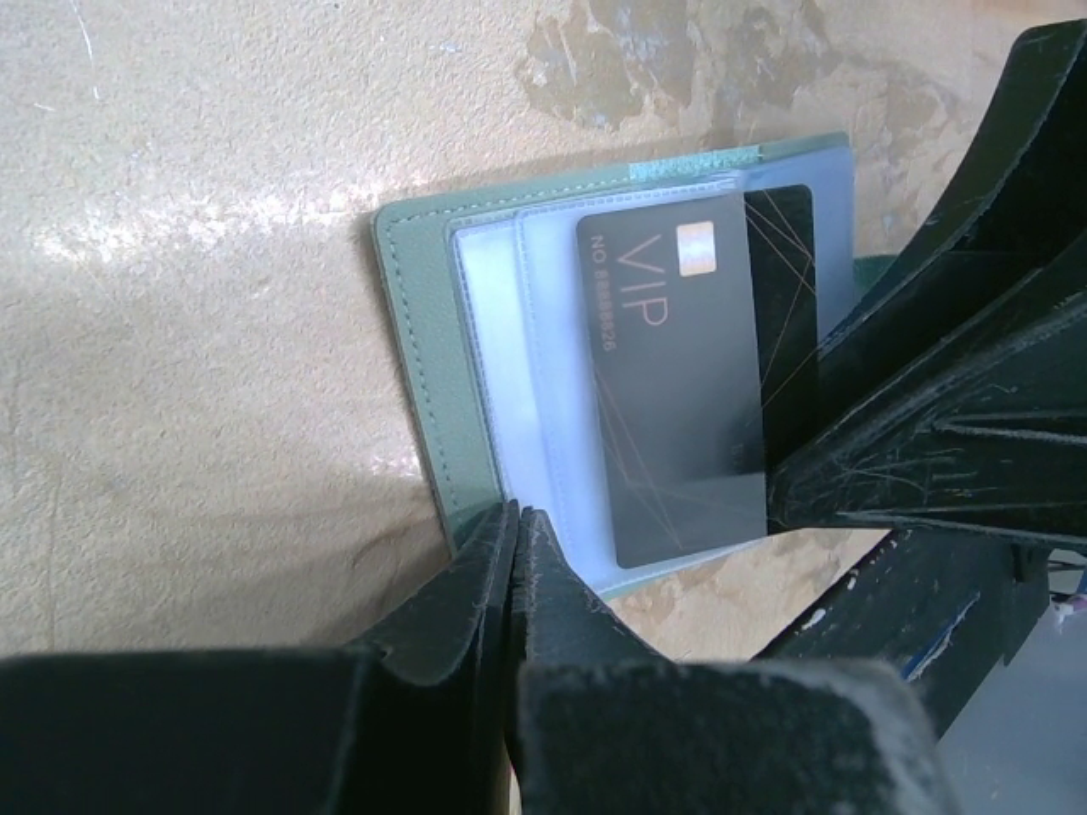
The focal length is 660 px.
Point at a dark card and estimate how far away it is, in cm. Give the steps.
Location: (671, 391)
Edge pixels: (691, 200), (732, 543)
Size in the image = √((732 − 691)² + (543 − 200)²) = 345 px
Real size ≈ 8.2 cm
Depth = focal length × real size / size in the image = 660 × 8.2 / 345 = 15.7 cm
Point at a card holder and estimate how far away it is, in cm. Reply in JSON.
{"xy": [422, 357], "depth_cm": 13.3}
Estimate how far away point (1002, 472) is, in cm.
13.5
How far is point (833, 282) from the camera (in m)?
0.158
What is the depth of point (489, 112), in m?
0.142
